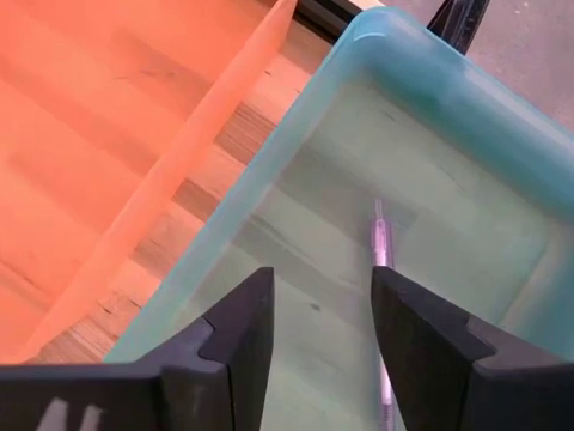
Can you tell how far the spot at pixel [207, 79] is from the camera? 0.249 m.
Please give distance of the spot at pixel [38, 260] from the spot at pixel [207, 79]. 0.154 m.
Check if the spot at pixel [537, 381] is closer to camera than the spot at pixel [38, 260]. Yes.
Could you work out the distance between the spot at pixel [208, 302] and the spot at pixel [285, 140]? 0.111 m.
